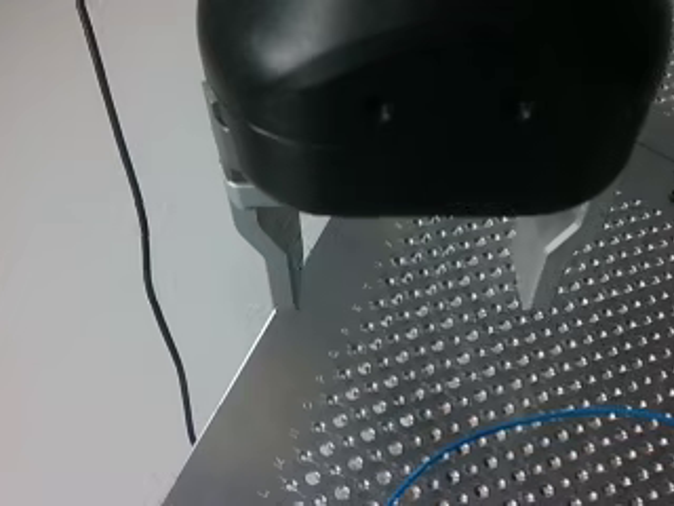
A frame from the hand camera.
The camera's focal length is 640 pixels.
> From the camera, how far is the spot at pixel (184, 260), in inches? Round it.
18 inches
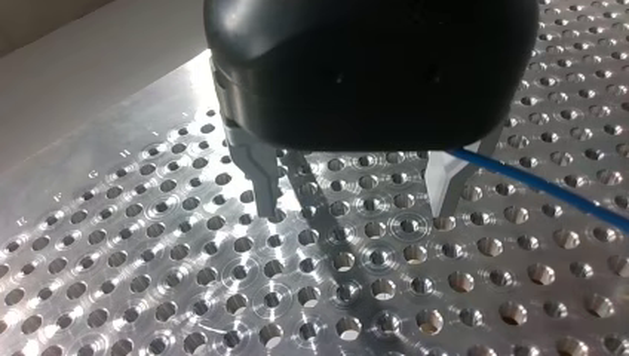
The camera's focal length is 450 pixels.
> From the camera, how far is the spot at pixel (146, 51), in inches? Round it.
72 inches
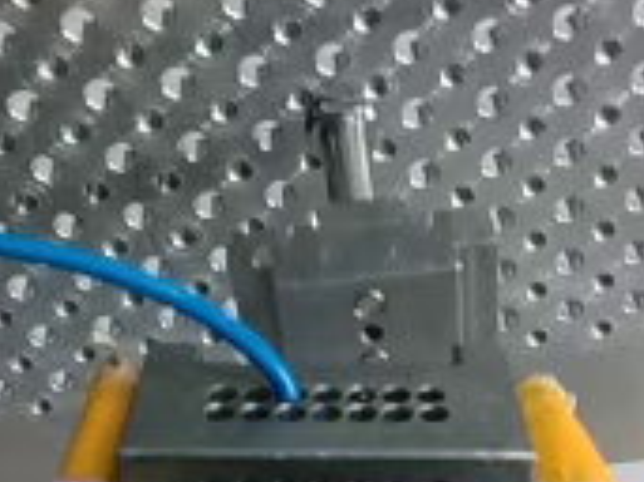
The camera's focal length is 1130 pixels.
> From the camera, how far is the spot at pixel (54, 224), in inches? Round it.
12 inches
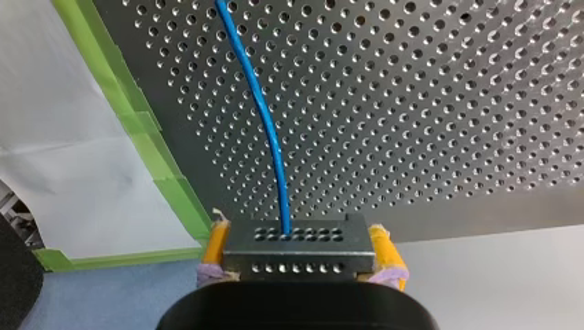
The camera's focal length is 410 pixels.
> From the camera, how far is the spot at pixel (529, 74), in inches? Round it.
14 inches
